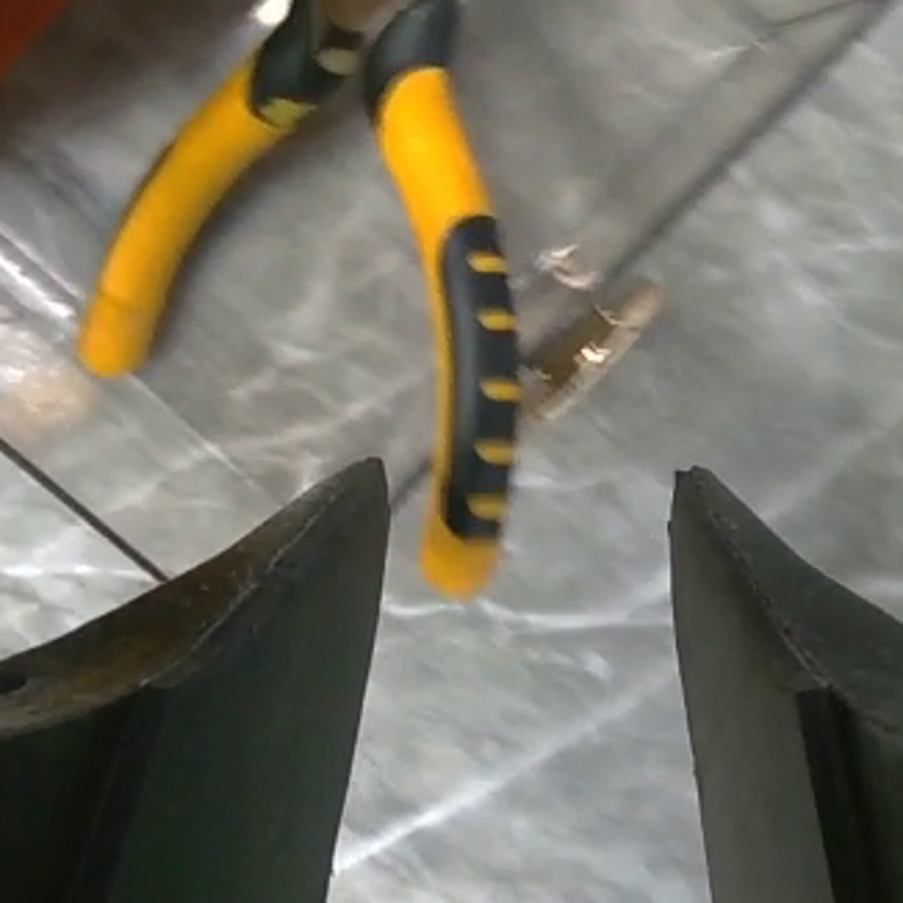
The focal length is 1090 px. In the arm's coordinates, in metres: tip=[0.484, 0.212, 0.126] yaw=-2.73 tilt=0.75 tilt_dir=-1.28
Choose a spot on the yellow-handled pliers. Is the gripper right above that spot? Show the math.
Yellow-handled pliers: pixel (452, 264)
Spot straight below the gripper: (514, 454)
Error right in the picture ≈ -0.009 m
Error up in the picture ≈ 0.030 m
Picture right, in the arm's axes = (cos(yaw), sin(yaw)) = (cos(-2.73), sin(-2.73)) = (-0.916, -0.400)
Picture up, in the arm's axes = (-sin(yaw), cos(yaw)) = (0.400, -0.916)
Move = error right × picture right + error up × picture up = -0.009 × (-0.916, -0.400) + 0.030 × (0.400, -0.916) = (0.020, -0.024) m
Target = tip + move = (0.484, 0.212) + (0.020, -0.024) = (0.504, 0.188) m
Distance to move = √(0.020² + (-0.024)²) = 0.031 m
Lined up (within 0.02 m)? 0.031 ≥ 0.02, so no
